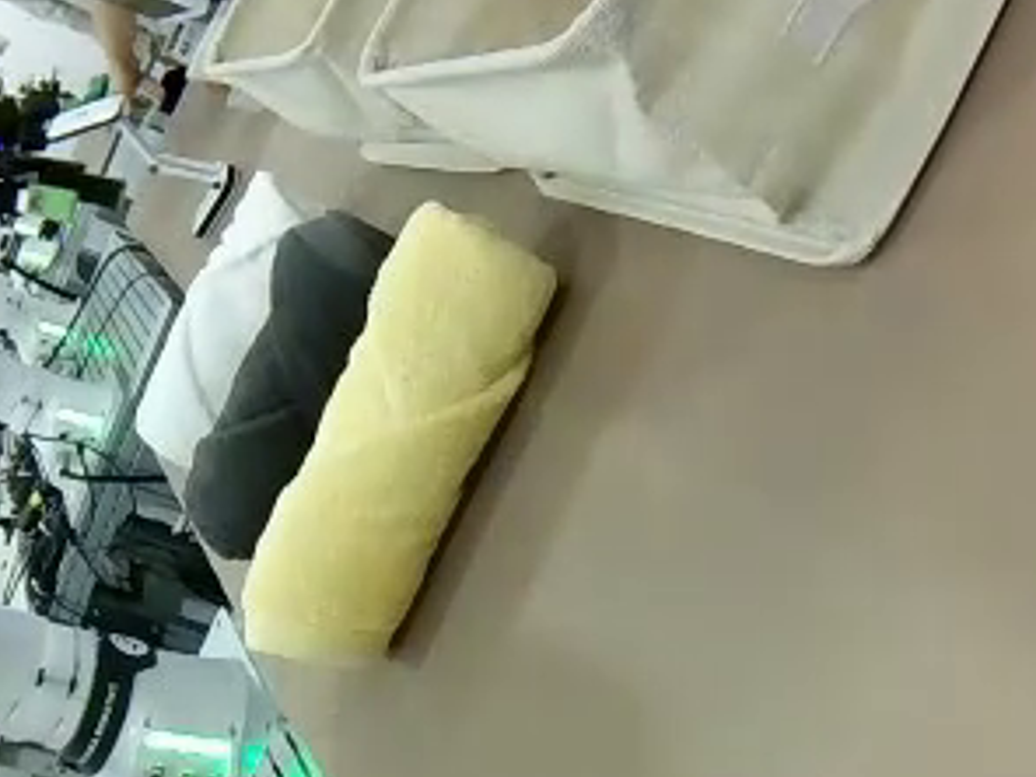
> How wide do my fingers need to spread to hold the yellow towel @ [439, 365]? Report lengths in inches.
2.8
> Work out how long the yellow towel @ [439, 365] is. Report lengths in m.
0.211
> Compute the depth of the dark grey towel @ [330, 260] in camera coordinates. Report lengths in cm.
68.5
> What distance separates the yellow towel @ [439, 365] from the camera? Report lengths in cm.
55.3
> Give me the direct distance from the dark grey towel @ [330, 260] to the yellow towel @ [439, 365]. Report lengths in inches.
6.8
